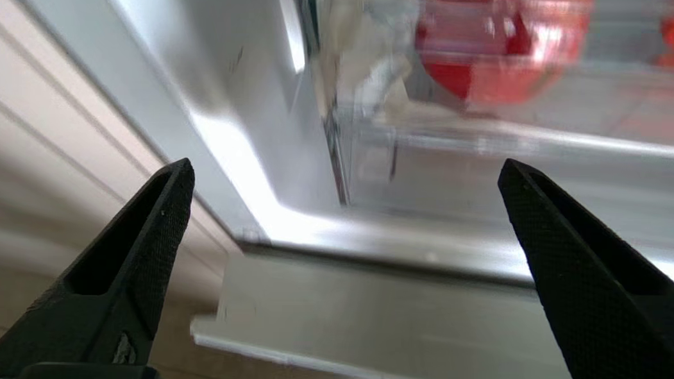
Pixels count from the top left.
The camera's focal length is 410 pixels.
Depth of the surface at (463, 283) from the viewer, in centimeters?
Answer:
26.3 centimeters.
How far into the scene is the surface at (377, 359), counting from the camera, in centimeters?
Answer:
25.4 centimeters.
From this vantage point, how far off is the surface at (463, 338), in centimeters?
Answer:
25.3 centimeters.
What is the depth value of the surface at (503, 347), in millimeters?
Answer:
250 millimeters.
